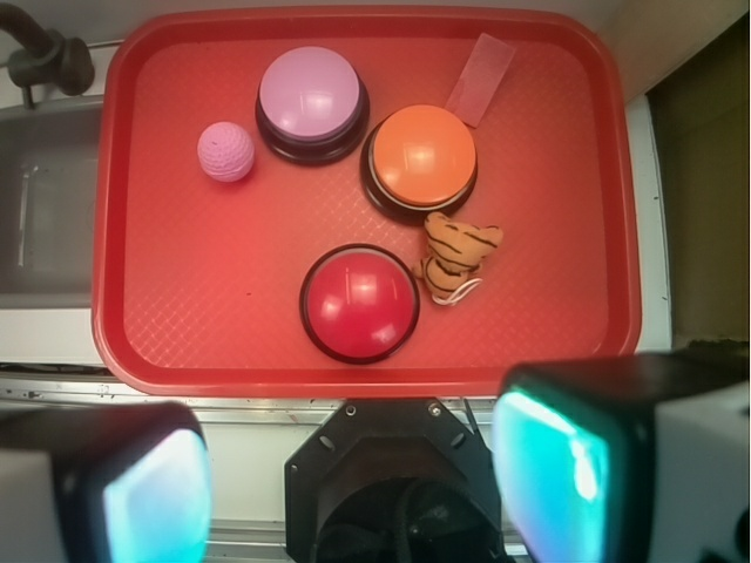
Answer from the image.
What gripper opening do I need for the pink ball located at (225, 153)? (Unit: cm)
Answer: approx. 3.9 cm
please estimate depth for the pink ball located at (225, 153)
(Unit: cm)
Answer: approx. 26.5 cm
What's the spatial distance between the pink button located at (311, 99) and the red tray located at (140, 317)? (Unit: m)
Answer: approx. 0.203 m
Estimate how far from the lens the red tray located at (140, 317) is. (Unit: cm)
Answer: approx. 28.7 cm
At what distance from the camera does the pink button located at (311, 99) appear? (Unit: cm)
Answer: approx. 26.3 cm
